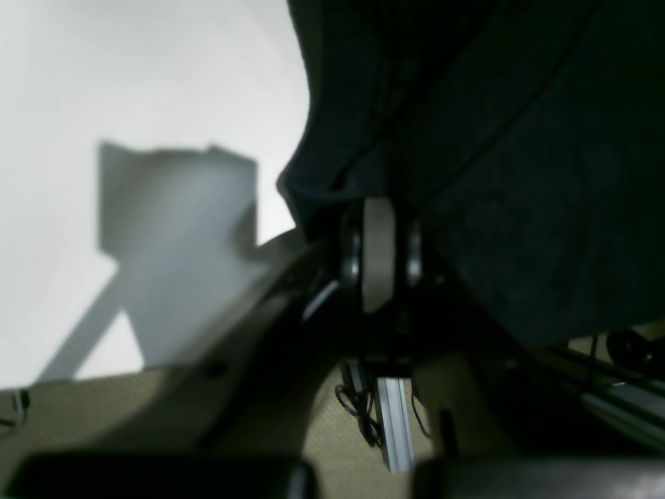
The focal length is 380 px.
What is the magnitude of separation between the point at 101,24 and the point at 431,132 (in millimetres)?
121

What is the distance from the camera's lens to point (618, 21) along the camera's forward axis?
6.19 inches

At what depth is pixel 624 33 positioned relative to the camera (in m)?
0.158

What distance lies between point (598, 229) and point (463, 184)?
0.080 metres

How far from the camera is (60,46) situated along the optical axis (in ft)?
0.439

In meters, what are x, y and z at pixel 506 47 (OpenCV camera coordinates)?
(0.073, -0.085, 0.150)

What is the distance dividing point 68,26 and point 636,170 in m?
0.240

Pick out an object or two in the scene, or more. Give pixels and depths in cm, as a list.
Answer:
- dark cloth (584, 173): 16.4 cm

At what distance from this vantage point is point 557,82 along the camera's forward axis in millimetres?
157

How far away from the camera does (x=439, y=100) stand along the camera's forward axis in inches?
5.91

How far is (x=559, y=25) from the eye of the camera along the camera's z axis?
15.3cm

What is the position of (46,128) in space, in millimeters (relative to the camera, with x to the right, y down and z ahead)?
(-96, -41, 140)

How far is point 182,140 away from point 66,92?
37 millimetres

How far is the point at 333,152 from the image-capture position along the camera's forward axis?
148 mm

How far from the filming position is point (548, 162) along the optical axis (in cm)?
15.9
